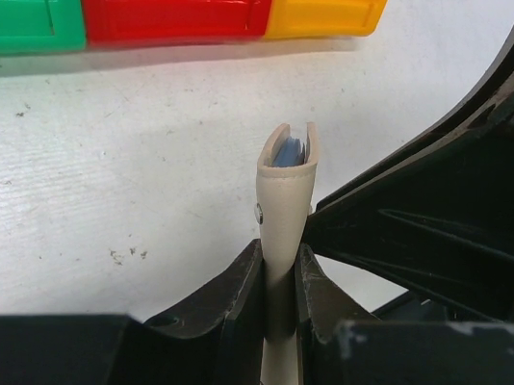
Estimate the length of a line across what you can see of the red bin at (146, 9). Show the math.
Actual span ≈ 11.8 cm
Edge pixels: (84, 9), (269, 9)
Span in the image = 269 - 84 = 185 px
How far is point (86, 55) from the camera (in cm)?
23.8
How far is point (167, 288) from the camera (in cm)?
25.2
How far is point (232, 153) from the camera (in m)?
0.288
